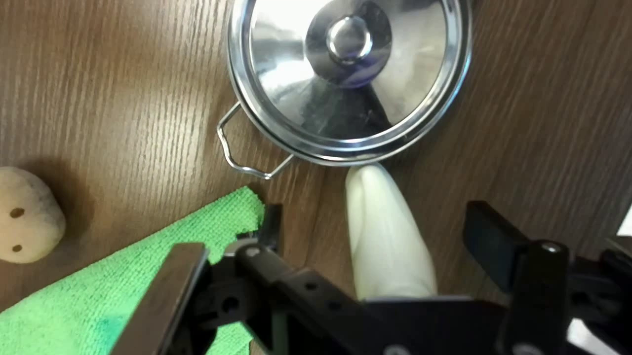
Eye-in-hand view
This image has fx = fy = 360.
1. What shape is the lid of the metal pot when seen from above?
Round
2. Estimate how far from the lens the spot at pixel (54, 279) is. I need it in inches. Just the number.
8.7
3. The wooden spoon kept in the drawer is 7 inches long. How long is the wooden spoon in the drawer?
7 inches
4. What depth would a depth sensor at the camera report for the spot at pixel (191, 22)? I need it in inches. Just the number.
7.2
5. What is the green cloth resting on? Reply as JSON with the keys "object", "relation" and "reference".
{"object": "green cloth", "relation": "on", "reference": "brown wood-grain surface"}
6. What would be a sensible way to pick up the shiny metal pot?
By its wire side handle
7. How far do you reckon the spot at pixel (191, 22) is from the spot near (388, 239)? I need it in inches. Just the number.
5.7
